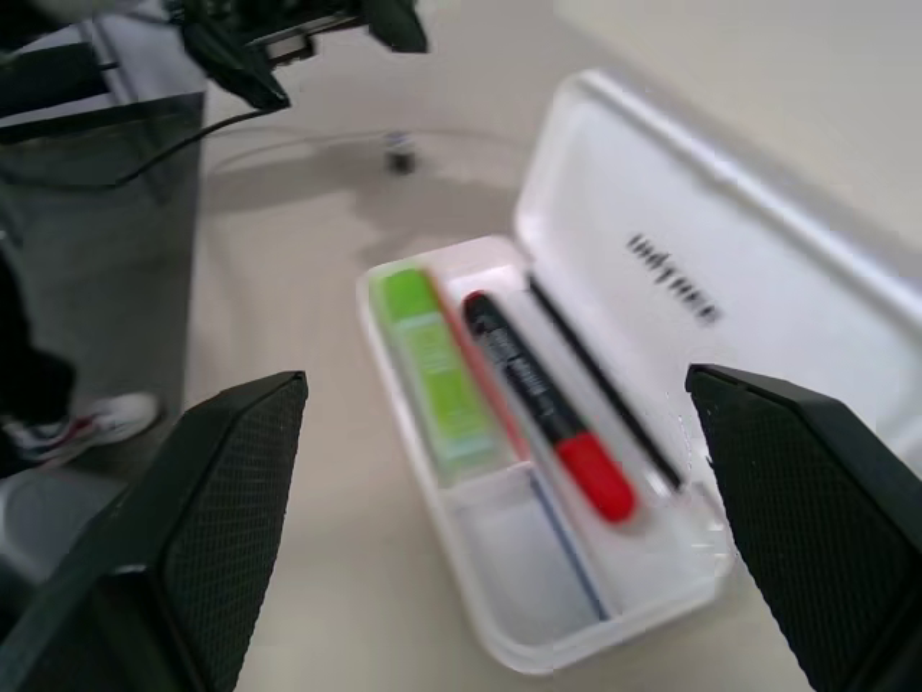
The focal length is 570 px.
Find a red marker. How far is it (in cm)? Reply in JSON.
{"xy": [597, 475], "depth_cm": 20.0}
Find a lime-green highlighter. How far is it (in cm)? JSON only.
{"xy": [455, 417], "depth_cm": 22.6}
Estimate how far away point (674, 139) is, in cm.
19.6
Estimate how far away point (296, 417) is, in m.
0.10
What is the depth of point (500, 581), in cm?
19.0
